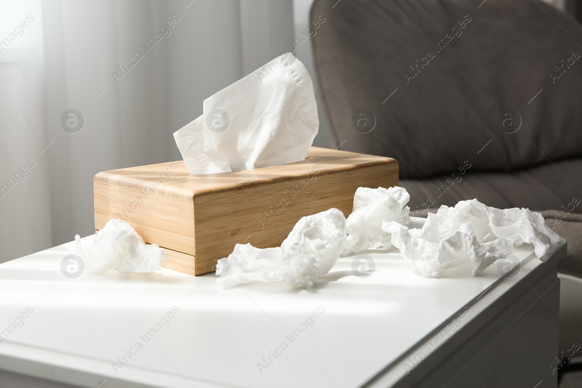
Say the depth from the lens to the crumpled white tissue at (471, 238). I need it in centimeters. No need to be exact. I'd say 60 centimeters.
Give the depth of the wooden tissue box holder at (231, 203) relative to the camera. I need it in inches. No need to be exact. The camera is 25 inches from the wooden tissue box holder at (231, 203).
